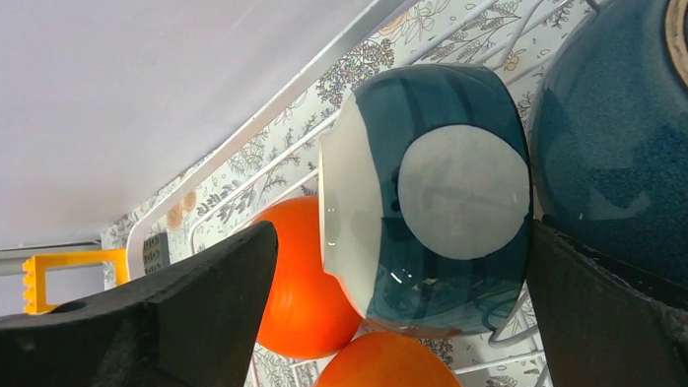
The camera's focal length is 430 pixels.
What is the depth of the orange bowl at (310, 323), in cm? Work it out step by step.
Physical size ≈ 10.3 cm
Edges: (306, 197), (310, 357)
Size in pixels = √((310 - 306)² + (357 - 197)²) = 160 px
Depth = focal length · physical size / size in pixels = 430 · 10.3 / 160 = 27.7 cm
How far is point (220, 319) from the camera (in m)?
0.101
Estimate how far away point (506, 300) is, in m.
0.138
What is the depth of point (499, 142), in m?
0.131
